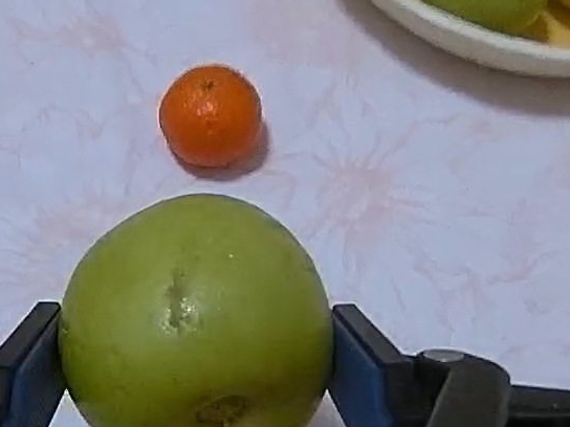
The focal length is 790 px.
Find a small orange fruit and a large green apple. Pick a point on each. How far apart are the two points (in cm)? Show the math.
Small orange fruit: at (212, 108), depth ≈ 26.8 cm
Large green apple: at (194, 324), depth ≈ 11.8 cm
Gap in the image plane ≈ 4.0 cm
Depth gap = 26.8 - 11.8 = 15.0 cm
Distance = sqrt(gap in the image plane^2 + depth gap^2) = sqrt(4.0^2 + 15.0^2) = 15.5 cm
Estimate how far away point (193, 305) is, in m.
0.119
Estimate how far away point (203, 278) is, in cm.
12.1
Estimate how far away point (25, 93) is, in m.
0.310
